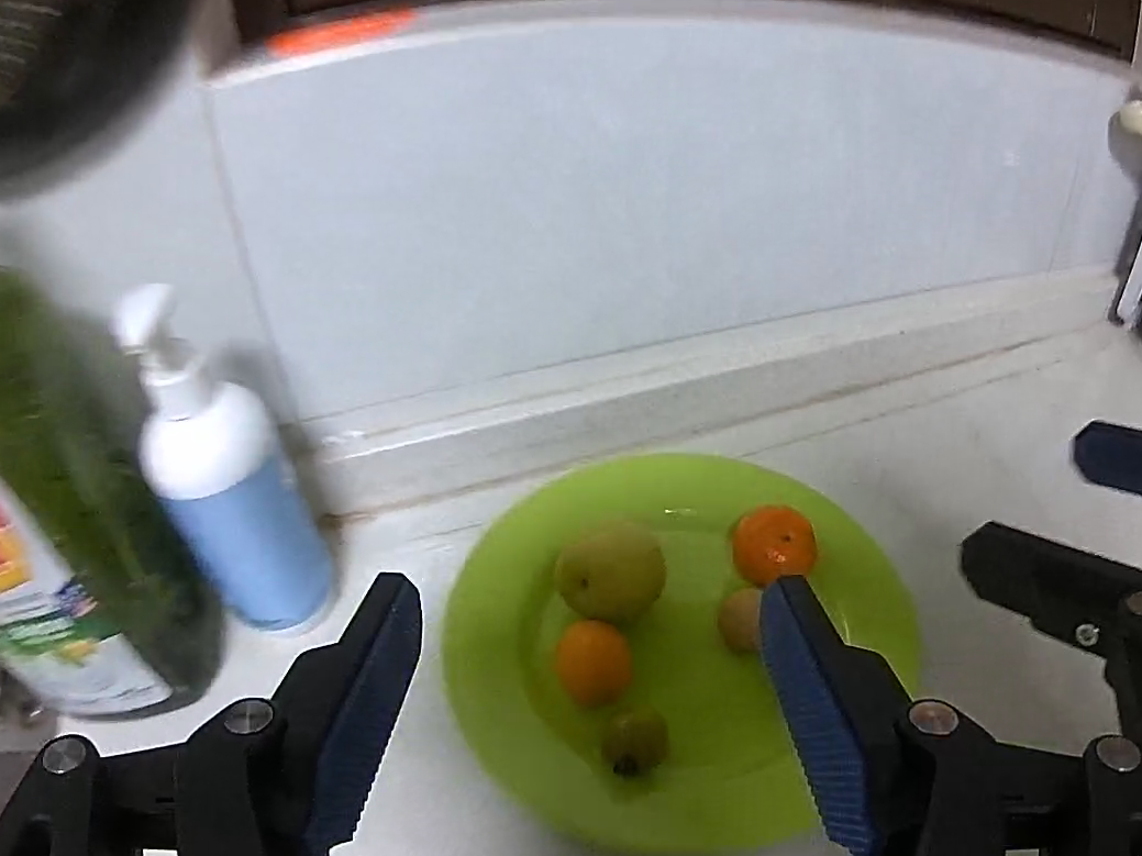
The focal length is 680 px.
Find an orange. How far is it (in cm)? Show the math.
Location: (595, 666)
Opposite edges: (554, 663), (631, 663)
Apparent span = 631 - 554 = 77 px
Physical span ≈ 3.3 cm
Distance = focal length × physical span / apparent span = 680 × 3.3 / 77 = 29.1 cm
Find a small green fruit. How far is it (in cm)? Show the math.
Location: (612, 571)
Opposite edges: (565, 599), (662, 551)
Apparent span = √((662 - 565)² + (599 - 551)²) = 108 px
Physical span ≈ 4.8 cm
Distance = focal length × physical span / apparent span = 680 × 4.8 / 108 = 30.2 cm
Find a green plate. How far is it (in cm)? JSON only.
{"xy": [729, 790], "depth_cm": 24.1}
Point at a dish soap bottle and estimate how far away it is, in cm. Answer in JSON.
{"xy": [210, 443], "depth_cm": 23.6}
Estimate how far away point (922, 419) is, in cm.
43.3
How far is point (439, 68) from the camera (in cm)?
26.0
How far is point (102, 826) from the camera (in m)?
0.053
